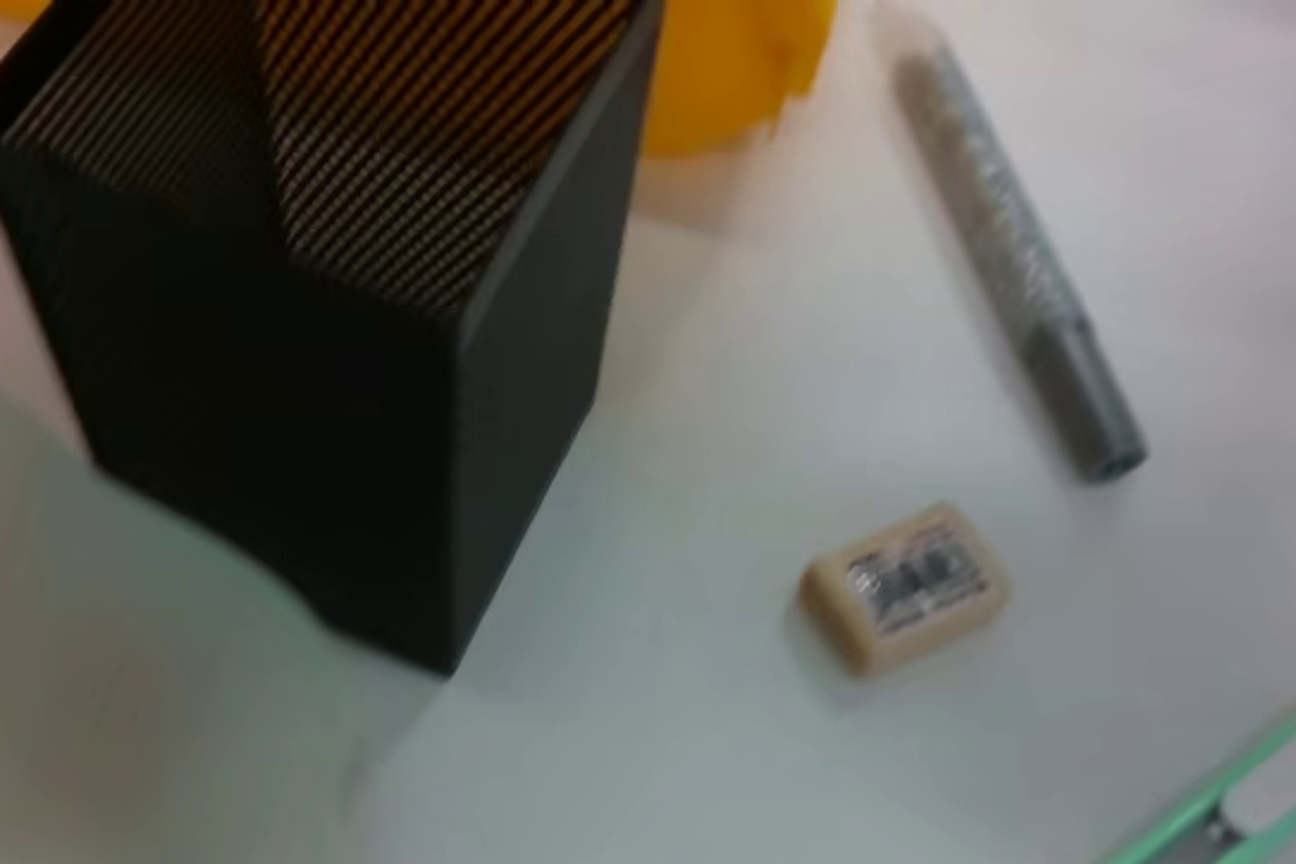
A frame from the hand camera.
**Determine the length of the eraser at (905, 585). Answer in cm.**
approx. 3.5cm

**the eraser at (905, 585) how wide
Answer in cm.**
approx. 2.4cm

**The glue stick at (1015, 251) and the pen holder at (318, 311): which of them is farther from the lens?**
the glue stick

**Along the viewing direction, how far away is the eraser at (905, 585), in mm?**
approx. 271mm

